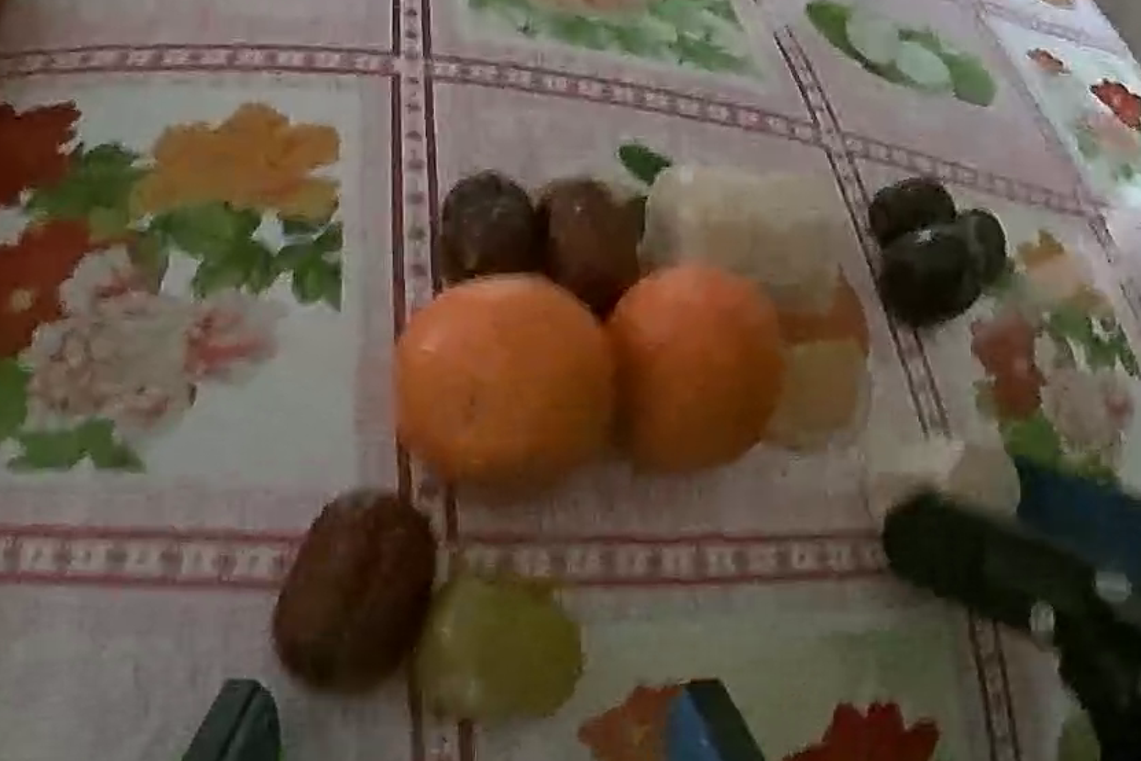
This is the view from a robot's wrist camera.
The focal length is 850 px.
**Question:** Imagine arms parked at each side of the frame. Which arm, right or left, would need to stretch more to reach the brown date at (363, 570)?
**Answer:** Right

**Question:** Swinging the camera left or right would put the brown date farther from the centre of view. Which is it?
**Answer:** Right

